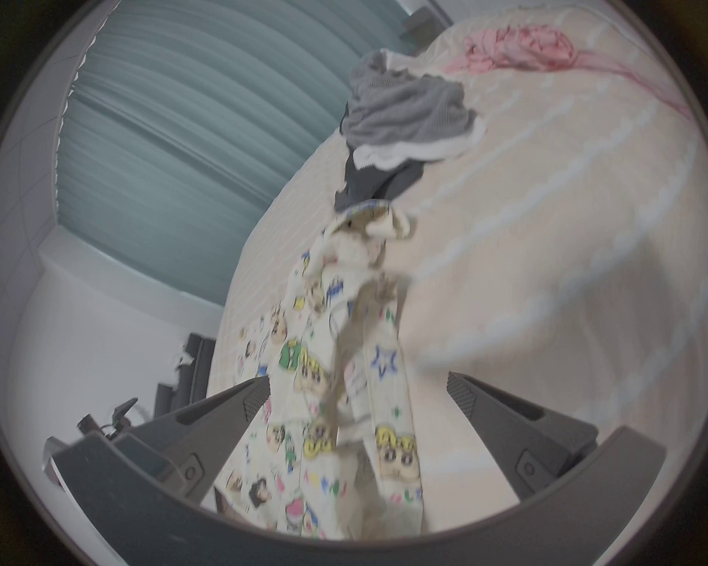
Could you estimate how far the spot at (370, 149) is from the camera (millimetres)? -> That's 268 millimetres.
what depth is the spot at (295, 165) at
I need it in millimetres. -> That's 1197 millimetres.
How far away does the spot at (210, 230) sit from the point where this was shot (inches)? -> About 55.1 inches from the camera.
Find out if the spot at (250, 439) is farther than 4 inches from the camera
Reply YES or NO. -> YES
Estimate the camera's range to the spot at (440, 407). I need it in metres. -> Approximately 0.114 metres.
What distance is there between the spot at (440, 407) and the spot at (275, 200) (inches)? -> It's about 50.7 inches.
